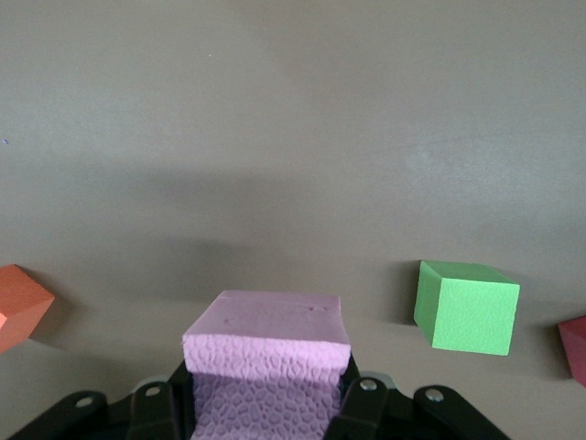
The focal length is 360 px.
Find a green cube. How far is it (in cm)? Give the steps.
Pixel: (467, 307)
Endpoints: (415, 301), (515, 313)
Apparent span = √((515 − 415)² + (313 − 301)²) = 101 px
Real span ≈ 8.2 cm
Distance from the camera = focal length × real span ÷ apparent span = 360 × 8.2 ÷ 101 = 29.2 cm
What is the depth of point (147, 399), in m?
0.108
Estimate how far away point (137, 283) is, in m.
0.370
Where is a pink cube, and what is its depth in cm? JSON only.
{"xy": [267, 346], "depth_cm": 12.4}
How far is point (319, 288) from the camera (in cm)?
35.1
